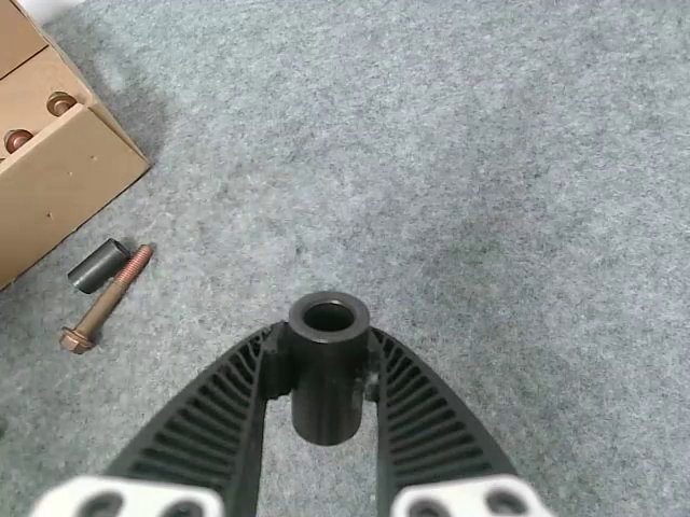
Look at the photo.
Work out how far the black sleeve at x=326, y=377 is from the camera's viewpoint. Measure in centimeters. ~11.6 cm
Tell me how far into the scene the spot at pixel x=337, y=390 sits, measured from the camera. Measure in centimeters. ~11.9 cm
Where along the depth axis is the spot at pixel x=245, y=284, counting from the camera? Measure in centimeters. ~29.3 cm
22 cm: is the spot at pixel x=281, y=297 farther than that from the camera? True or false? true
